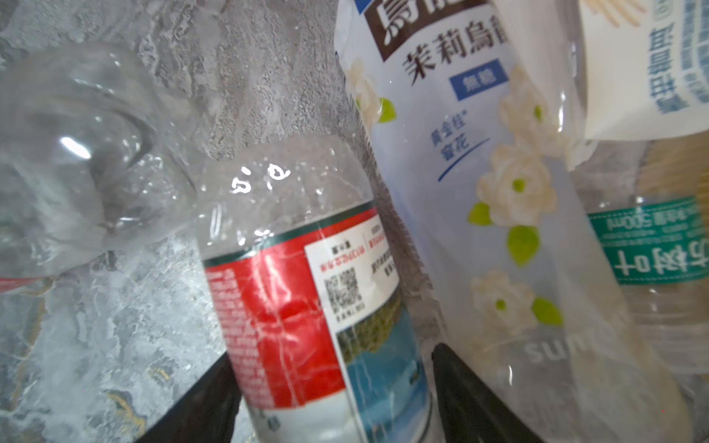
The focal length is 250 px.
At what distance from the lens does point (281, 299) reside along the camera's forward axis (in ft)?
0.20

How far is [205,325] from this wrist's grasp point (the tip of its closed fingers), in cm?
7.1

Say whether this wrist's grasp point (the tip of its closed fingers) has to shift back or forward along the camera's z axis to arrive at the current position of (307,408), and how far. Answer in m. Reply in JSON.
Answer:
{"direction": "back", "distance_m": 0.031}

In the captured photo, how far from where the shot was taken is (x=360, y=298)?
6.3cm

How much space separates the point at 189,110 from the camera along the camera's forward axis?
13.2 cm

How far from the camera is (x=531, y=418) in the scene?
7.2cm

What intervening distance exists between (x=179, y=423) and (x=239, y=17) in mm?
171

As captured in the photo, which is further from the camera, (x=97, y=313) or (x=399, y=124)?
(x=97, y=313)

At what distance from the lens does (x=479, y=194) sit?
73mm

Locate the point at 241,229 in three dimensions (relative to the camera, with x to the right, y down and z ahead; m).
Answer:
(-0.025, 0.003, 0.064)

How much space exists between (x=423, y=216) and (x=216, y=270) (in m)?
0.07

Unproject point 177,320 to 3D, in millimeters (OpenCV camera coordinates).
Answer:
(-79, 48, 123)

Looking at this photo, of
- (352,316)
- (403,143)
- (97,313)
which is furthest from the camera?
(97,313)

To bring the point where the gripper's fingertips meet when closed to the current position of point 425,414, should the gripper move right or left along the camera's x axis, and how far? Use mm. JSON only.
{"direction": "right", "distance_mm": 26}

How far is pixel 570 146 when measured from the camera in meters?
0.10

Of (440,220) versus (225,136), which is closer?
(440,220)

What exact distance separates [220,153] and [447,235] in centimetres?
11.6

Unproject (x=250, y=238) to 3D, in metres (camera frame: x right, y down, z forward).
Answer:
(-0.022, 0.005, 0.063)

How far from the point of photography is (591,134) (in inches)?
3.66

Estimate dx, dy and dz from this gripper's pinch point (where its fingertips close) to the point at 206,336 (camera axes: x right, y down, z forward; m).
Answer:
(-0.063, 0.005, 0.029)

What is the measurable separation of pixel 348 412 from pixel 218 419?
0.146ft

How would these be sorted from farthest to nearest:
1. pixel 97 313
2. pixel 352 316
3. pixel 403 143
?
pixel 97 313 → pixel 403 143 → pixel 352 316

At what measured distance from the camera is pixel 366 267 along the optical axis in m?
0.06

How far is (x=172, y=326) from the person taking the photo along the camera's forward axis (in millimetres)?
123

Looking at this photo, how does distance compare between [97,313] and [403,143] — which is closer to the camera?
[403,143]

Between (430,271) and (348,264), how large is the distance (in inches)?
1.52
